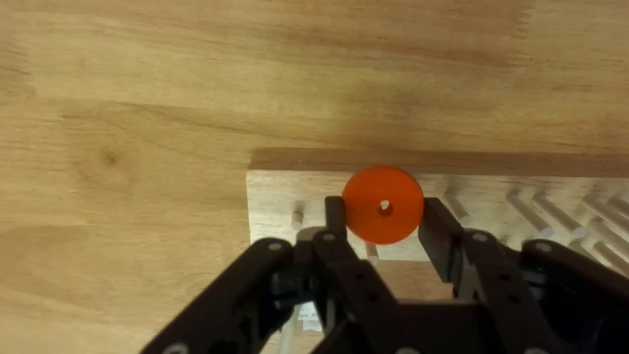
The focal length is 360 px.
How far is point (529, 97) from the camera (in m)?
0.182
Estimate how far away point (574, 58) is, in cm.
17.5
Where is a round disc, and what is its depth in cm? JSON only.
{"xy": [381, 184], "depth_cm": 16.5}
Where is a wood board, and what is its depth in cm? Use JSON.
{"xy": [275, 189], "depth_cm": 19.5}
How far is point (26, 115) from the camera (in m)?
0.193
